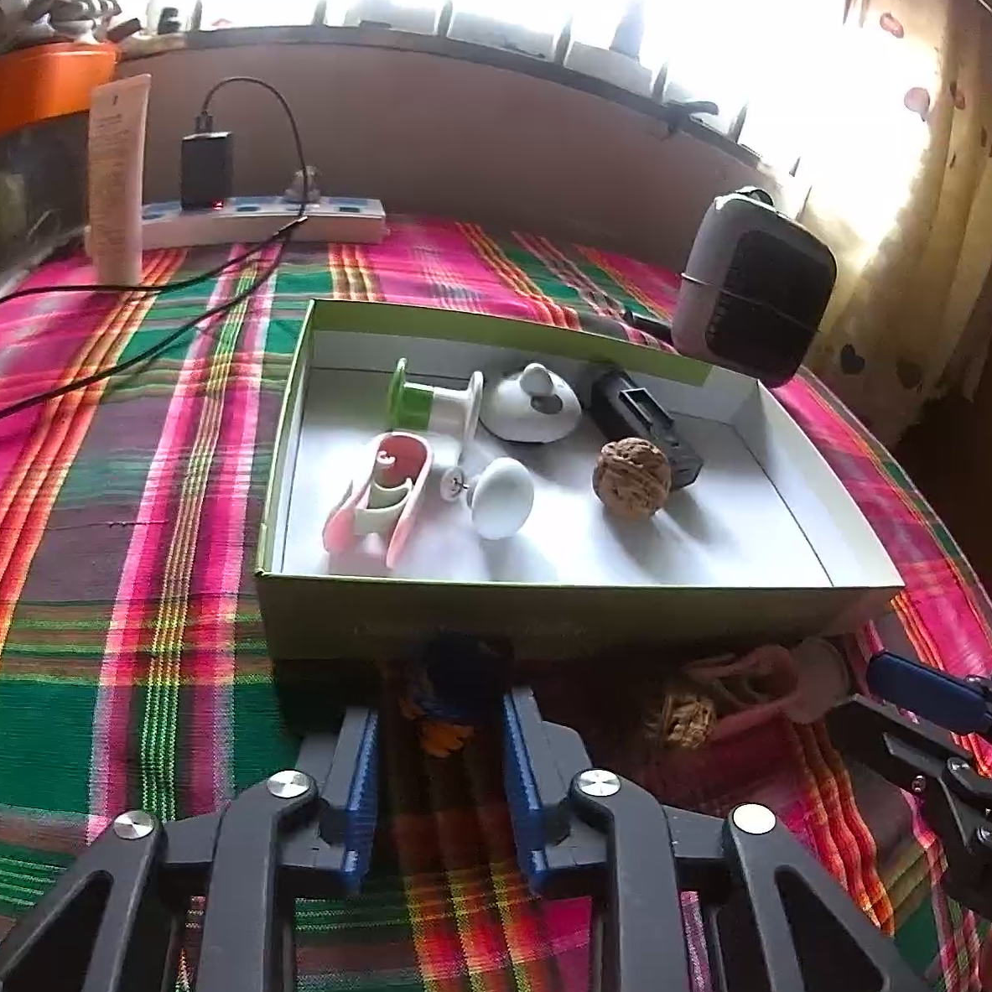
The green box at pixel 575,613 from the green-white spool at pixel 437,399, distance? Round it. Spell it out. nine centimetres
In three-dimensional space, how far apart are the pink clip at pixel 378,496 and the walnut at pixel 634,477? Round it. Spell it out. nine centimetres
Please identify which of the green box at pixel 575,613 and the white knob at pixel 504,496 is nearest the camera. the green box
